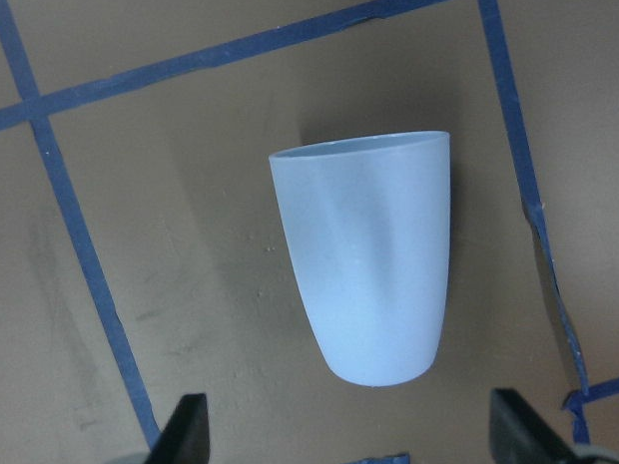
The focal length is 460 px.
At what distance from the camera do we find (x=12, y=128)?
0.234 m

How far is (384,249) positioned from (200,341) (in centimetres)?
12.8

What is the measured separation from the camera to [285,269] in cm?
25.1

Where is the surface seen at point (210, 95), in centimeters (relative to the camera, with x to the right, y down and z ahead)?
(-5.0, -6.9, 23.6)

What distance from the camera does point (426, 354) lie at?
205 mm

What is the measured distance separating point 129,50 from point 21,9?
5.4 cm

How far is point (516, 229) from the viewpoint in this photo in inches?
9.97

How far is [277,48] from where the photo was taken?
0.234 m

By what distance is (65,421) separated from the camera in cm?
25.8

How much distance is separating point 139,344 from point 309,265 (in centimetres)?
12.0

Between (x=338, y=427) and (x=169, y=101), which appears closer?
(x=169, y=101)

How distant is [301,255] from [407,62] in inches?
4.64

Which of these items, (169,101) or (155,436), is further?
(155,436)

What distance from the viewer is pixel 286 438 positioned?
0.871 feet

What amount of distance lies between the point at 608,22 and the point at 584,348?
17.8cm

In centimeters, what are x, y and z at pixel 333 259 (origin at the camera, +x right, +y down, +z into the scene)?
(1.0, 1.1, 18.6)

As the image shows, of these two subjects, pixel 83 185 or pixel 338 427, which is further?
pixel 338 427

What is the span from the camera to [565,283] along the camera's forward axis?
0.259 metres

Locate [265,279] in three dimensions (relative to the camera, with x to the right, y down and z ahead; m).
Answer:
(-0.024, 0.026, 0.251)

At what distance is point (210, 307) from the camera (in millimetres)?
252

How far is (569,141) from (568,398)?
0.149m
